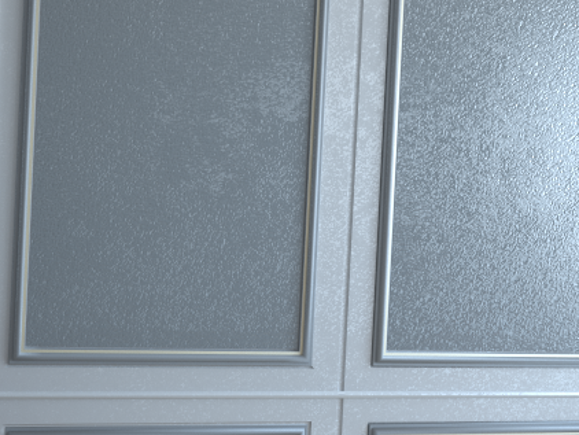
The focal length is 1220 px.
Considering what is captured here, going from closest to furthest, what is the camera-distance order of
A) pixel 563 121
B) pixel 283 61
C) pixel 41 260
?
pixel 41 260, pixel 283 61, pixel 563 121

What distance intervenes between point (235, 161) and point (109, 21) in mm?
491

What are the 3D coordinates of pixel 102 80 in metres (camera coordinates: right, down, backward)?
(-0.48, -0.35, -3.08)

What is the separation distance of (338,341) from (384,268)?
24cm

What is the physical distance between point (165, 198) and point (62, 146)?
0.99ft

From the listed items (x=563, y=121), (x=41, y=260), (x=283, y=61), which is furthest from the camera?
(x=563, y=121)

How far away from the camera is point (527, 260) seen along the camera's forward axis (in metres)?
3.55

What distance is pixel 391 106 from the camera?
337 cm

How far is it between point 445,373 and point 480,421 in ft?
0.61

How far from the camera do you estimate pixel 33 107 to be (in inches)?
118

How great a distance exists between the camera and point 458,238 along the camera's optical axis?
3467 millimetres

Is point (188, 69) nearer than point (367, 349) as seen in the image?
Yes

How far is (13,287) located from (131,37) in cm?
70

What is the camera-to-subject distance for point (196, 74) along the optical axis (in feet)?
10.4

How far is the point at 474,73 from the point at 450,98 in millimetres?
101

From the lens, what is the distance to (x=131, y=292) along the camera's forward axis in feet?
10.2

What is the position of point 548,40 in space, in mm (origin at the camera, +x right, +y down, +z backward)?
(739, -507, -3559)

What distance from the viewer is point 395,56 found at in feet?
11.0

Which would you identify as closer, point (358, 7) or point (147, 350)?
point (147, 350)

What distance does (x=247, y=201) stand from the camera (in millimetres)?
3230

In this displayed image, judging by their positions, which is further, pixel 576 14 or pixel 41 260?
pixel 576 14

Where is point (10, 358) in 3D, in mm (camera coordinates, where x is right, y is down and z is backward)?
(-699, 354, -3001)

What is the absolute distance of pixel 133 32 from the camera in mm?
3105
